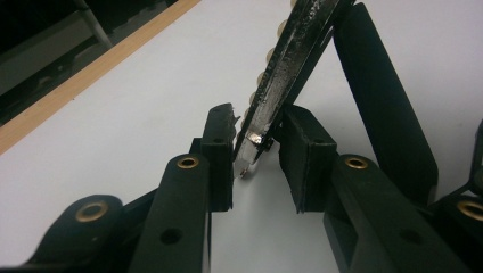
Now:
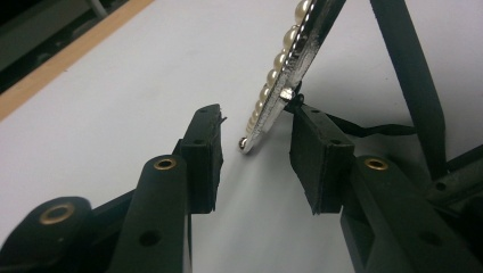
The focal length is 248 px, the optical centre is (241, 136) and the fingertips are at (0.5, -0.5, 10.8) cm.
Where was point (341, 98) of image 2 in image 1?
[332, 127]
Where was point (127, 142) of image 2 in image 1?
[134, 165]
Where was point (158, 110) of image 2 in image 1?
[164, 136]
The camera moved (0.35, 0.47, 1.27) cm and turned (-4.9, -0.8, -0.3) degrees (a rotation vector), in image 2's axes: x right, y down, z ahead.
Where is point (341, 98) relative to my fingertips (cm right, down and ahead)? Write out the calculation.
Same point in image 1: (332, 127)
Lens distortion: small
Corrected for the turn = (332, 127) rotated by (4.9, 0.8, 0.3) degrees = (337, 106)
Shift in y = 106 - 98 = 8 px, too small to triangulate
Depth by eye ≈ 19.1 cm
Right of the camera = (x - centre x) · depth / focal length = (341 - 241) · 19.1 / 248 = 7.7 cm
Down from the camera = (y - centre y) · depth / focal length = (98 - 136) · 19.1 / 248 = -2.9 cm
Offset = (right, down, depth) - fingertips = (7.7, -2.9, 19.1) - (0.5, -0.5, 10.8) = (7.2, -2.4, 8.3) cm
Between the fingers? no
